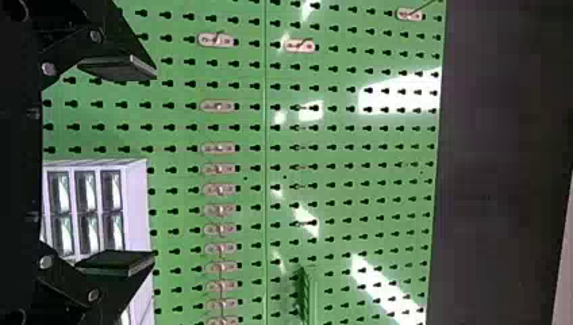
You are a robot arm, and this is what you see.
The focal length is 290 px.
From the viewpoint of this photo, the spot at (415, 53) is 78 centimeters away.
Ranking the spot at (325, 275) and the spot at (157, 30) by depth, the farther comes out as the spot at (325, 275).
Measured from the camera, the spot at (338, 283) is 81 centimeters away.
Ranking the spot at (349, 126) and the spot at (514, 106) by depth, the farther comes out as the spot at (514, 106).
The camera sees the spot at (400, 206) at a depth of 82 centimeters.
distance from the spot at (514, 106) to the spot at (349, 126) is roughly 60 centimeters
